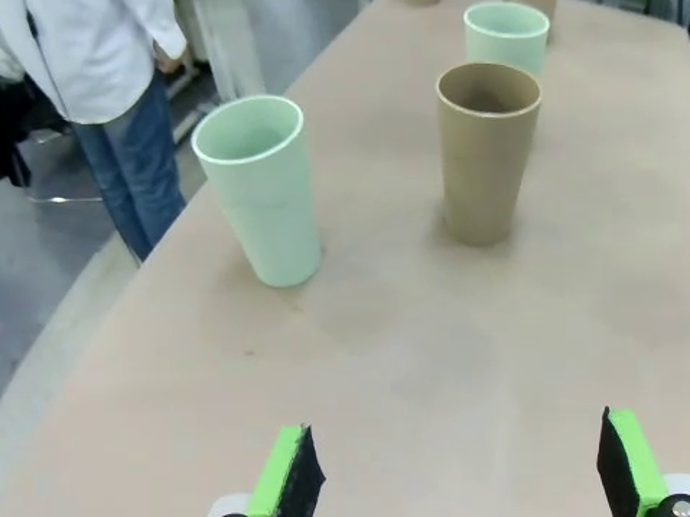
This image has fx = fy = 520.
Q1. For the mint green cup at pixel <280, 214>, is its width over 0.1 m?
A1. No

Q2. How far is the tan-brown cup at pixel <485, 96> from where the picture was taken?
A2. About 0.456 m

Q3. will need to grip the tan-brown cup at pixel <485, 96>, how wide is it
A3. About 0.074 m

